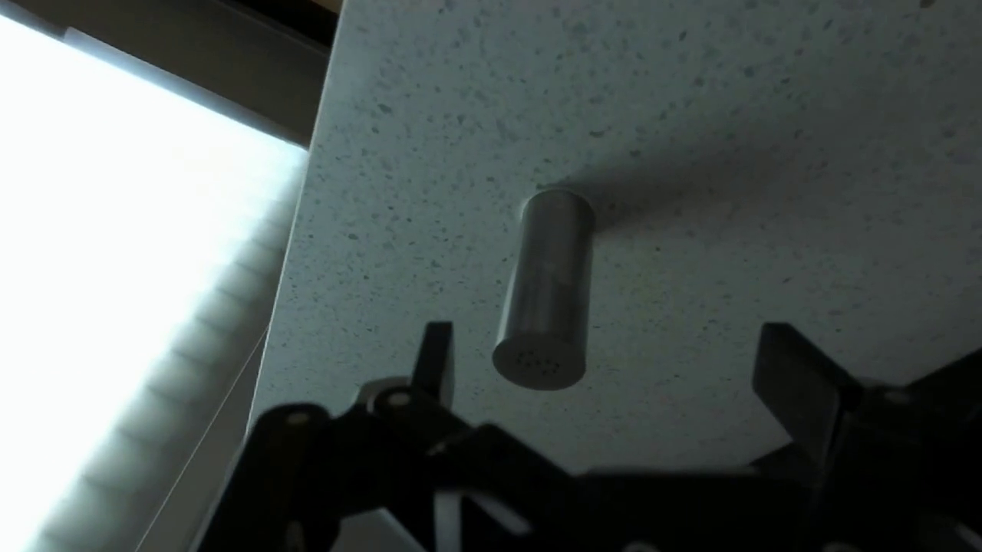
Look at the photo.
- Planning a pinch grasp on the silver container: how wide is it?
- About 1.1 inches across.
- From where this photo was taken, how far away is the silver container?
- 7.8 inches from the camera.
